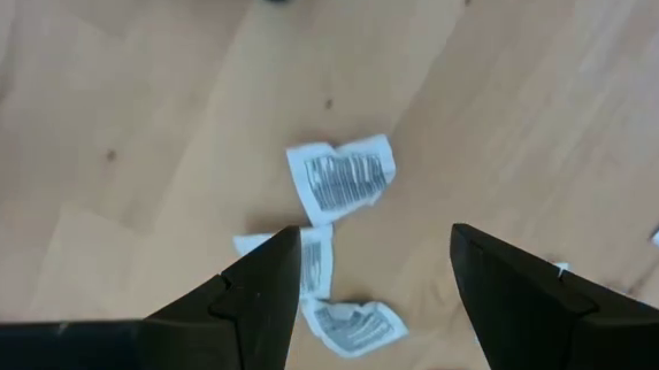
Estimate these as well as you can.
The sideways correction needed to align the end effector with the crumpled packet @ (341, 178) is 9 millimetres left.
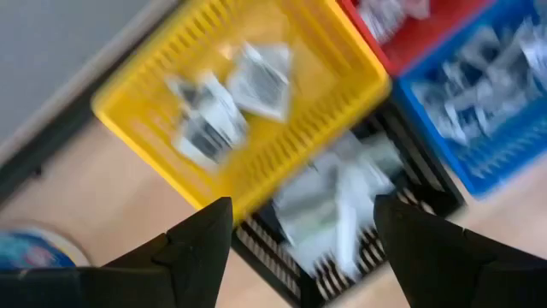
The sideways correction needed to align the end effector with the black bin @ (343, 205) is 42 millimetres right.
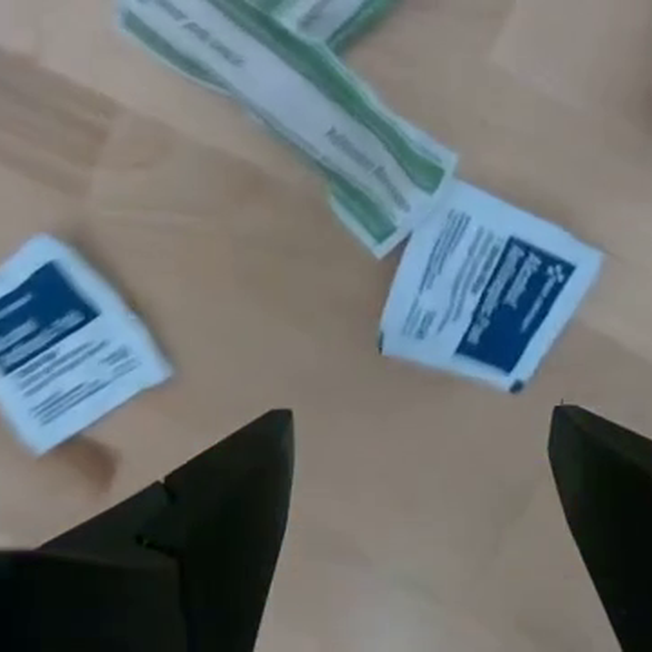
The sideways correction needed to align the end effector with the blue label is 21 millimetres right.
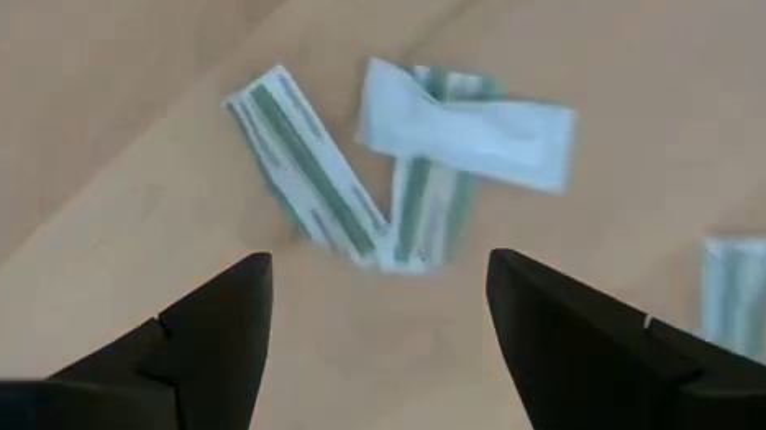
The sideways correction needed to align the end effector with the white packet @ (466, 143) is 43 millimetres right.
